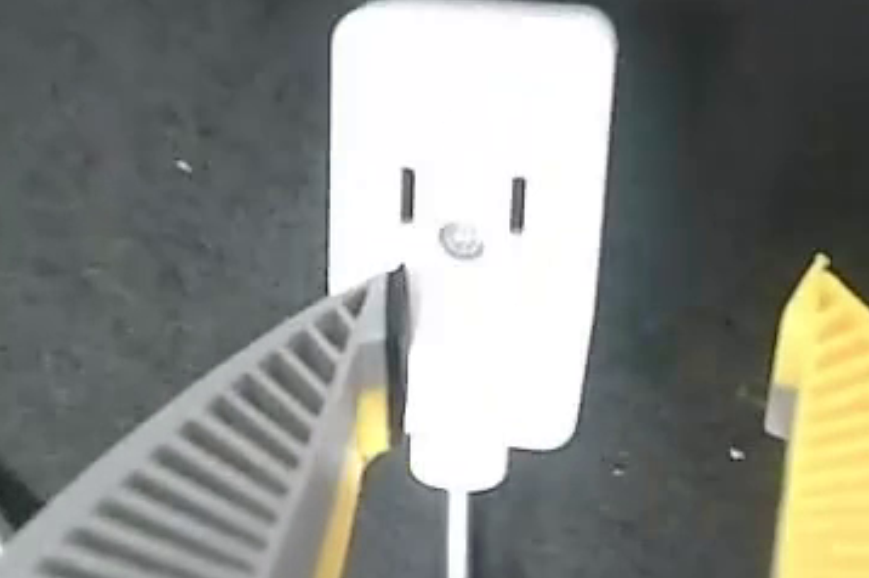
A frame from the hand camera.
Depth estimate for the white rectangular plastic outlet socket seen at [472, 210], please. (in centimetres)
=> about 12.0 centimetres
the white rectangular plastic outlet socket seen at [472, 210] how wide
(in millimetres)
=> about 30 millimetres
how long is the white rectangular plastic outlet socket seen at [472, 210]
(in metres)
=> about 0.056 metres
